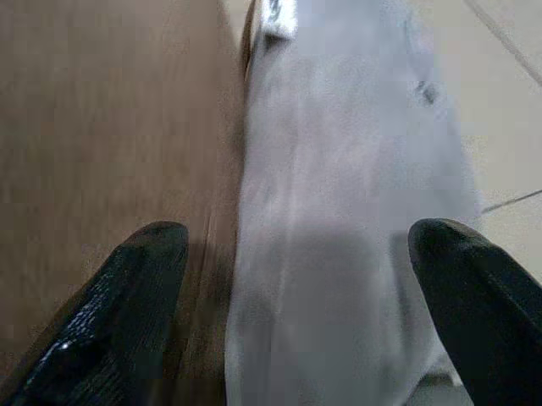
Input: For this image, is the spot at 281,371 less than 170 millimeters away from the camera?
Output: yes
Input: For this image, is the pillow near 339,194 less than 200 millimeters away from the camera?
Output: yes
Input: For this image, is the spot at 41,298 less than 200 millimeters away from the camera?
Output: yes
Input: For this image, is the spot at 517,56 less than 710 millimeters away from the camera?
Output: yes
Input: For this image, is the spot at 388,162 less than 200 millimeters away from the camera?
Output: yes
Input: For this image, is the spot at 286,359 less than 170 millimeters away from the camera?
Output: yes
